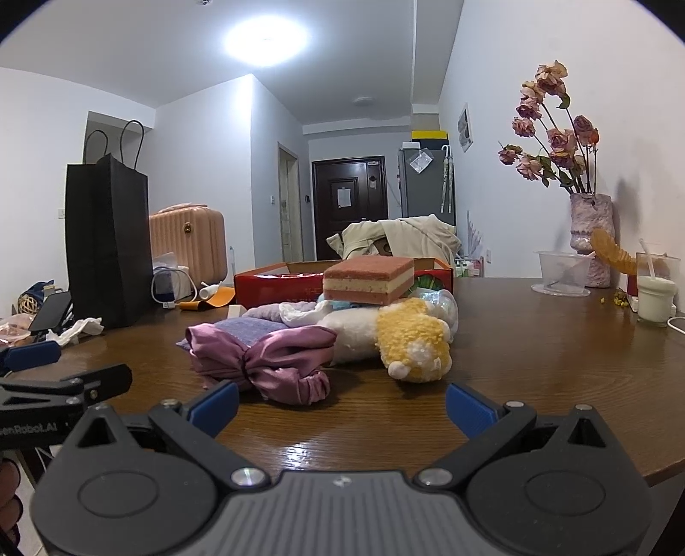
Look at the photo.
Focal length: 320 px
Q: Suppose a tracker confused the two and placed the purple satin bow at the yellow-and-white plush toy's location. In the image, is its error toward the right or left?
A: right
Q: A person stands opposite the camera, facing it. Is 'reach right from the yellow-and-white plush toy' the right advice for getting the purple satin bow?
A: yes
